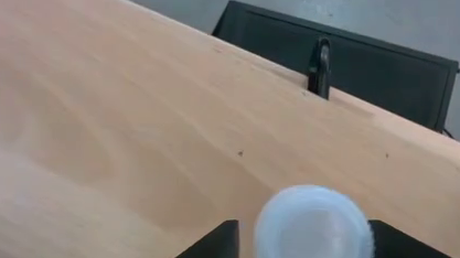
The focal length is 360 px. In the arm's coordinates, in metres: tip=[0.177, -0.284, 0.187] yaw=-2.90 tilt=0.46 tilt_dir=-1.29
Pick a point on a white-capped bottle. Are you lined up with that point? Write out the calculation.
White-capped bottle: at (312, 244)
Where the gripper would land: (312, 242)
Gap right in the image ≈ -0.001 m
Gap up in the image ≈ 0.001 m
Image right, in the arm's axes = (cos(yaw), sin(yaw)) = (cos(-2.90), sin(-2.90)) = (-0.971, -0.239)
Image up, in the arm's axes = (-sin(yaw), cos(yaw)) = (0.239, -0.971)
Move = gap right · image right + gap up · image up = -0.001 · (-0.971, -0.239) + 0.001 · (0.239, -0.971) = (0.001, -0.001) m
Target = tip + move = (0.177, -0.284) + (0.001, -0.001) = (0.178, -0.285) m
Length of the move = √(0.001² + (-0.001)²) = 0.001 m
Lined up (within 0.02 m)? 0.001 < 0.02, so yes
